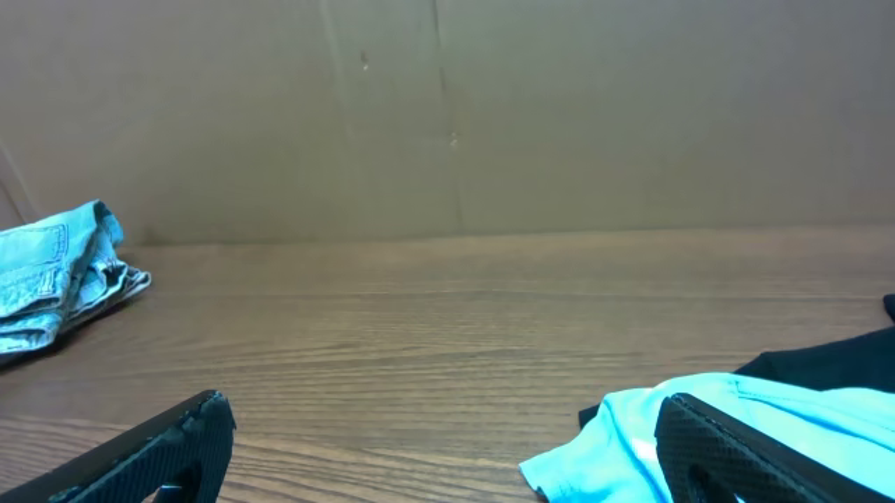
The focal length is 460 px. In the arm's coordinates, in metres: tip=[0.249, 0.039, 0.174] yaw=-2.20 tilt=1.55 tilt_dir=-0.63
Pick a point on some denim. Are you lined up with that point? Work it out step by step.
Denim: at (834, 424)
Going straight down, the gripper lands: below the picture
Error right in the picture ~ 0.219 m
Error up in the picture ~ 0.134 m
Picture right, in the arm's axes = (cos(yaw), sin(yaw)) = (cos(-2.20), sin(-2.20)) = (-0.589, -0.808)
Picture up, in the arm's axes = (-sin(yaw), cos(yaw)) = (0.808, -0.589)
Move = error right * picture right + error up * picture up = 0.219 * (-0.589, -0.808) + 0.134 * (0.808, -0.589) = (-0.021, -0.256) m
Goal = tip + move = (0.249, 0.039) + (-0.021, -0.256) = (0.228, -0.217) m
Distance to move = sqrt((-0.021)**2 + (-0.256)**2) = 0.257 m
Lined up (within 0.02 m)? 0.257 >= 0.02, so no
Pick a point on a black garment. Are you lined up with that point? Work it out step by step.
Black garment: at (853, 362)
Going straight down, the gripper lands: below the picture
Error right in the picture ~ 0.273 m
Error up in the picture ~ 0.189 m
Picture right, in the arm's axes = (cos(yaw), sin(yaw)) = (cos(-2.20), sin(-2.20)) = (-0.589, -0.808)
Picture up, in the arm's axes = (-sin(yaw), cos(yaw)) = (0.808, -0.589)
Move = error right * picture right + error up * picture up = 0.273 * (-0.589, -0.808) + 0.189 * (0.808, -0.589) = (-0.008, -0.332) m
Goal = tip + move = (0.249, 0.039) + (-0.008, -0.332) = (0.241, -0.293) m
Distance to move = sqrt((-0.008)**2 + (-0.332)**2) = 0.332 m
Lined up (within 0.02 m)? 0.332 >= 0.02, so no
